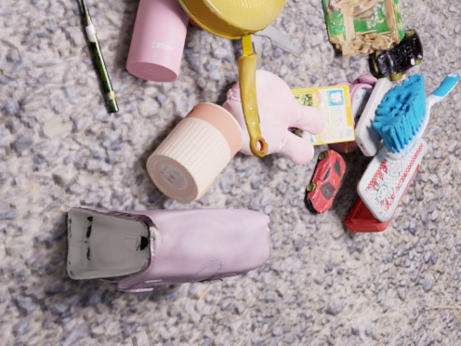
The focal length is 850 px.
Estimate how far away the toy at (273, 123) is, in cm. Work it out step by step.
Opposite edges: (233, 116), (323, 116)
True size parallel to the image plane: about 12.8 cm
Size in pixels = 323 - 233 = 90 px
Depth = focal length * true size / size in pixels = 850 * 12.8 / 90 = 120.9 cm
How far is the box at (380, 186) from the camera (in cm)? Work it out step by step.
Opposite edges: (418, 142), (370, 232)
True size parallel to the image plane: about 16.9 cm
Size in pixels = sqrt((418 - 370)^2 + (232 - 142)^2) = 102 px
Depth = focal length * true size / size in pixels = 850 * 16.9 / 102 = 140.8 cm
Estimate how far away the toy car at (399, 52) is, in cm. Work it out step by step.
Opposite edges: (372, 74), (421, 42)
True size parallel to the image plane: about 10.6 cm
Size in pixels = sqrt((421 - 372)^2 + (74 - 42)^2) = 59 px
Depth = focal length * true size / size in pixels = 850 * 10.6 / 59 = 152.7 cm
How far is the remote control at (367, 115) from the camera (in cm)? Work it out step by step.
Opposite edges: (381, 78), (365, 156)
True size parallel to the image plane: about 12.8 cm
Size in pixels = sqrt((381 - 365)^2 + (156 - 78)^2) = 80 px
Depth = focal length * true size / size in pixels = 850 * 12.8 / 80 = 136.0 cm
